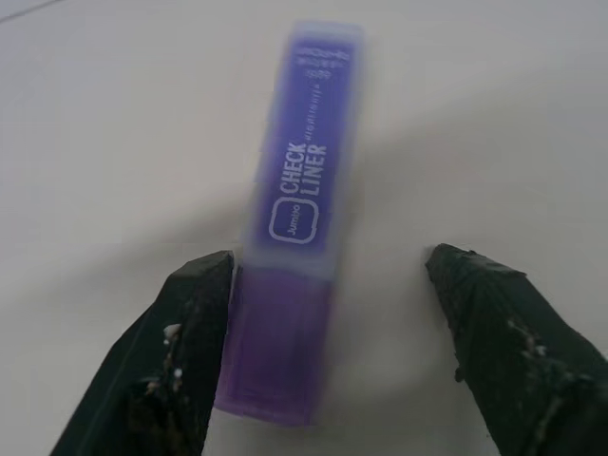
<question>What's the distance from my viewpoint to the purple marker at pixel <271, 375> (cm)? No need to be exact.</question>
<answer>10</answer>
<question>Quick one: is the purple marker at pixel <271, 375> under 1 cm wide?</question>
<answer>nope</answer>
